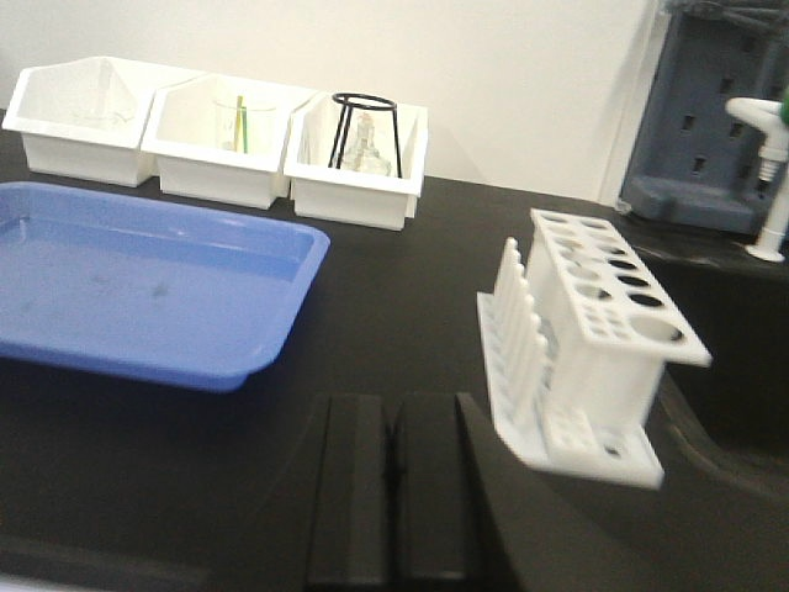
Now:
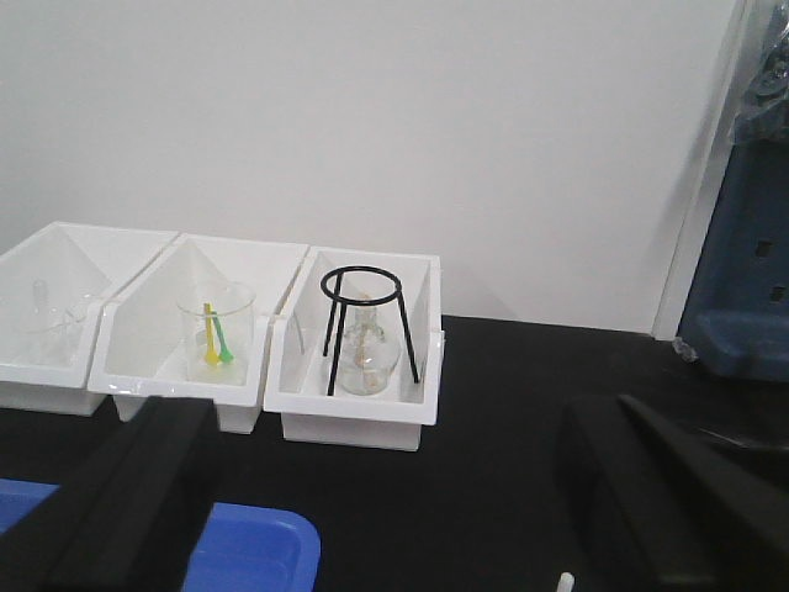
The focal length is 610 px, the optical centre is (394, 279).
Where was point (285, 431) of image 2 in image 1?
[296, 205]
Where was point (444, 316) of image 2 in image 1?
[426, 176]
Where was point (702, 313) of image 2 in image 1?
[637, 177]
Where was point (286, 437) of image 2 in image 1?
[298, 213]
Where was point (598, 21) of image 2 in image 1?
out of view
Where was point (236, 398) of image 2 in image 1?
[261, 164]
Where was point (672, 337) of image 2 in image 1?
[613, 203]
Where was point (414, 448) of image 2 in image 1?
[399, 227]
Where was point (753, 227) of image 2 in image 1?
[681, 103]
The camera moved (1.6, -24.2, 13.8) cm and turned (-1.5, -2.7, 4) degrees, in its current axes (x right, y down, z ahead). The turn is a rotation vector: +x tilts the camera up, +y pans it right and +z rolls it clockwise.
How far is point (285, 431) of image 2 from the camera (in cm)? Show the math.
Match in image 1: (296, 205)
Lens distortion: small
Corrected for the turn = (296, 205) rotated by (1.5, 2.7, -4) degrees = (320, 195)
Shift in y = 195 - 431 = -236 px
Pixels from centre = 195 - 279 = -84 px
Depth = (focal length × move down - pixels from centre × move ahead) / shift = (610 × (-24.2) - (-84) × 13.8) / (-236) = (-14762 - (-1159.2)) / (-236) = -13602.8 / (-236) = 57.6 cm
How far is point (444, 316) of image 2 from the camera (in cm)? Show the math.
Match in image 1: (426, 176)
Lens distortion: small
Corrected for the turn = (426, 176) rotated by (1.5, 2.7, -4) degrees = (447, 156)
Shift in y = 156 - 316 = -160 px
Pixels from centre = 156 - 279 = -123 px
Depth = (focal length × move down - pixels from centre × move ahead) / shift = (610 × (-24.2) - (-123) × 13.8) / (-160) = (-14762 - (-1697.4)) / (-160) = -13064.6 / (-160) = 81.7 cm
